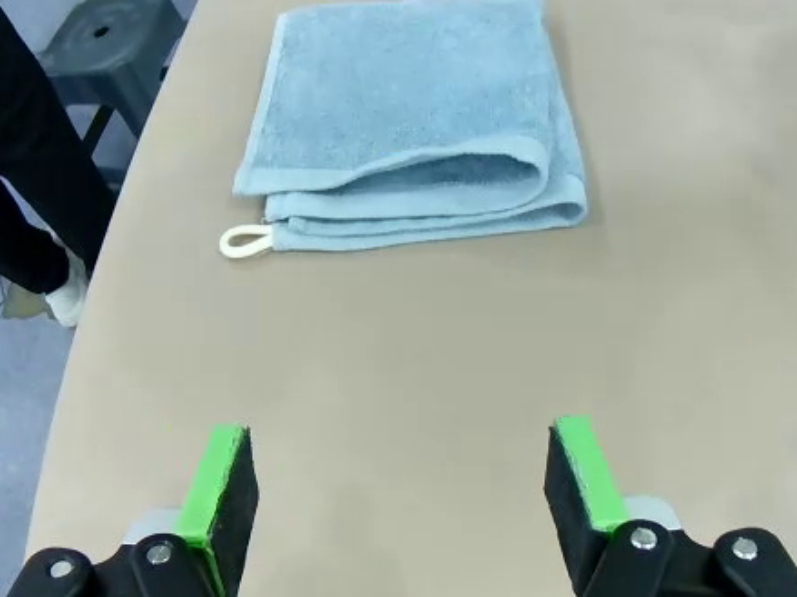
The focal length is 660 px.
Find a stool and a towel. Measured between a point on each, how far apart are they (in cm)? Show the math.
Stool: at (102, 58), depth ≈ 115.9 cm
Towel: at (413, 120), depth ≈ 39.2 cm
Difference across the image ≈ 67.6 cm
Depth difference = 115.9 - 39.2 = 76.7 cm
Total distance = sqrt(difference across the image^2 + depth difference^2) = sqrt(67.6^2 + 76.7^2) = 102.2 cm
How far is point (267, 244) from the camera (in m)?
0.361
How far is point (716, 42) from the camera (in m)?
0.408
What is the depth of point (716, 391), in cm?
29.6
